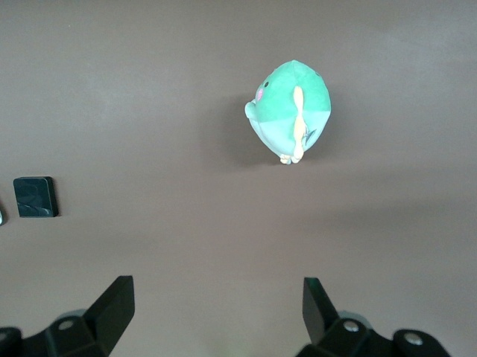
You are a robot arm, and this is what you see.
How far away along the pointing direction is the green plush dinosaur from the gripper fingertips? Answer: 22 cm
What is the two-direction offset between the gripper axis and the green plush dinosaur? Answer: 7 cm right and 12 cm up
